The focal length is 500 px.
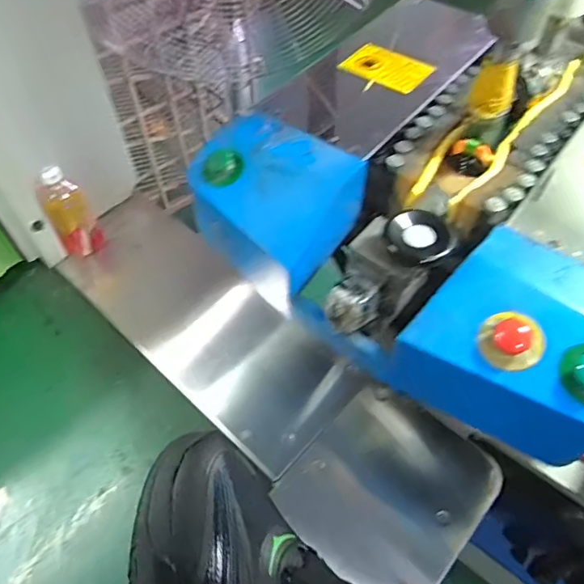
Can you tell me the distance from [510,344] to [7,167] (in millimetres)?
761

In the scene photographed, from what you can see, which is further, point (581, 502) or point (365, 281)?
point (581, 502)

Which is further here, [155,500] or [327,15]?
[327,15]

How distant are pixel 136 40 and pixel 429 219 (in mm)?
1041

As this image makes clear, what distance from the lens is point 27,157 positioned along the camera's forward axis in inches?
31.42

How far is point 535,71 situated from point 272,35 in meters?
0.703

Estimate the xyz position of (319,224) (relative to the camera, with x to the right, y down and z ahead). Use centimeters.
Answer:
(3.4, -8.3, 61.8)

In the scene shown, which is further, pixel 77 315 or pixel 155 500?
pixel 77 315

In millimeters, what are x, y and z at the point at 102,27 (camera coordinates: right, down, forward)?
(-449, -626, 1179)

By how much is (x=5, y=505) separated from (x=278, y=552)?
0.644 metres

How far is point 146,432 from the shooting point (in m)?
0.786

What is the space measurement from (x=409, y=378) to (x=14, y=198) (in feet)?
2.249

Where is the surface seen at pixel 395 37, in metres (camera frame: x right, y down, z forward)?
(0.233, -0.572, 1.144)

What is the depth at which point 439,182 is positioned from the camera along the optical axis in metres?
0.635

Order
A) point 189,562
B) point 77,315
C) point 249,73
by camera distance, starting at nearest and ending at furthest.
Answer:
point 189,562 < point 77,315 < point 249,73

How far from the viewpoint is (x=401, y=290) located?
580 mm

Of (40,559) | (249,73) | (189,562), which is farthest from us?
(249,73)

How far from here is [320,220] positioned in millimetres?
619

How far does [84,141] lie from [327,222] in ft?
1.635

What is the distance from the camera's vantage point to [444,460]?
1.001 m

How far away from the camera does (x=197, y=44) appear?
1.316 m

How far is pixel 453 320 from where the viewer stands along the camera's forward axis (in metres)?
0.522

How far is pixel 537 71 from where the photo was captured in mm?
691
